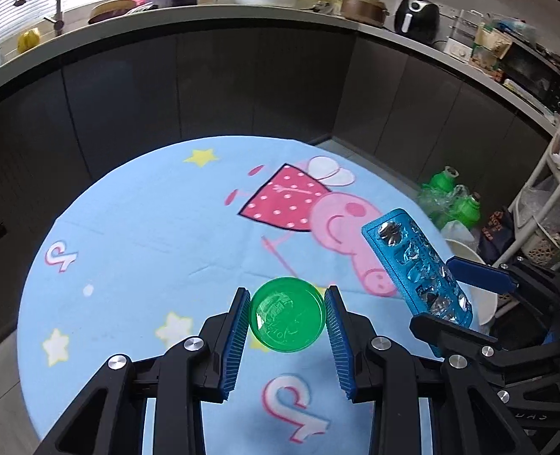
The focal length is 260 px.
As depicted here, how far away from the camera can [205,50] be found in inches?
25.79

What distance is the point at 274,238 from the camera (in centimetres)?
29.2

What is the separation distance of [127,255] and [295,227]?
19.7 cm

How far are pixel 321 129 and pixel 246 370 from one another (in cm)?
148.1

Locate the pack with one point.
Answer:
(417, 270)

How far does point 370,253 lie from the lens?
0.957 ft

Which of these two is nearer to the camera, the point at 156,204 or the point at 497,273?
the point at 497,273

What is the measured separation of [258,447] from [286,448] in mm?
23

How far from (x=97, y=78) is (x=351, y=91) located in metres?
1.30

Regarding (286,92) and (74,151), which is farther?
(286,92)

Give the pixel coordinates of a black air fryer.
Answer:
(415,16)

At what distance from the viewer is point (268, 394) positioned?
7.12 inches

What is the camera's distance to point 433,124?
1090 mm

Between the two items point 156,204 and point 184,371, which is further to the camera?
point 156,204

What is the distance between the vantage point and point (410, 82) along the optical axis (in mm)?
1056

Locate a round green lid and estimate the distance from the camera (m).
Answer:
[287, 314], 0.117 m

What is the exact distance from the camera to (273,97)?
1.02 m

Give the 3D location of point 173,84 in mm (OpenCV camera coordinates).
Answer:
(-328, -435, 659)

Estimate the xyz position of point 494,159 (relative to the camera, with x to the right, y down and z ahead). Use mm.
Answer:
(1045, -343, 921)

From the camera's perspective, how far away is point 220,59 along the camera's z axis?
0.71m
